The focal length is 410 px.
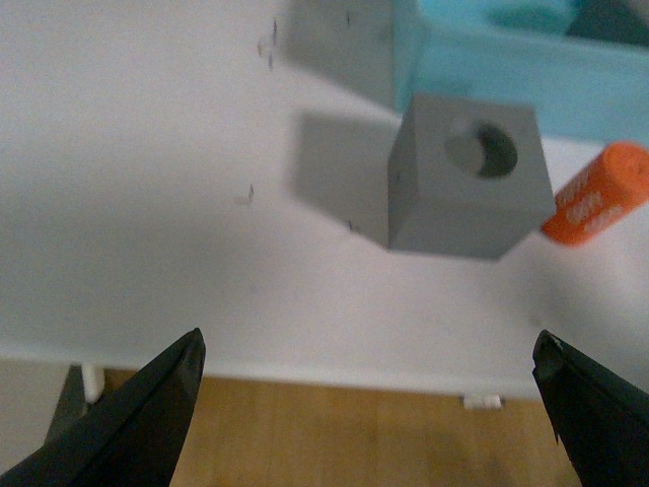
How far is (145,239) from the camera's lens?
0.311 meters

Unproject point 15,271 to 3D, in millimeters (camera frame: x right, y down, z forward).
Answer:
(-225, 16, 292)

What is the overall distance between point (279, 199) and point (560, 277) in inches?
9.44

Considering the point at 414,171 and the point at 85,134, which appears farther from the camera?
the point at 85,134

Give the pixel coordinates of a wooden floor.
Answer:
[335,437]

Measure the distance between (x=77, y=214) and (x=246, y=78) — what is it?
0.653 feet

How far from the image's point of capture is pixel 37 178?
1.075 feet

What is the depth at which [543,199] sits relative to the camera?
0.847 feet

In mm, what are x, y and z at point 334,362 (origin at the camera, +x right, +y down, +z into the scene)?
(7, 79, 281)

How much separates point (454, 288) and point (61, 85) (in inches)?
15.52

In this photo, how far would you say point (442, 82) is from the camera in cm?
33.0

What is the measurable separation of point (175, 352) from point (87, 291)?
24.4cm

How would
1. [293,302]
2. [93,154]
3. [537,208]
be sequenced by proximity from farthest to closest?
[93,154]
[293,302]
[537,208]

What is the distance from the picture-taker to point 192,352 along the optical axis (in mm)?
92

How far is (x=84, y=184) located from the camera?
329 mm

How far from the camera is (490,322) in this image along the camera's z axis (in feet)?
1.006

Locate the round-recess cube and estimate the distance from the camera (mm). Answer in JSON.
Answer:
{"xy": [469, 178], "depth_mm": 261}

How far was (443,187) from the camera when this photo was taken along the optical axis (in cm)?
25.6

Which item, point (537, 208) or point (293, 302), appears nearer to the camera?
point (537, 208)
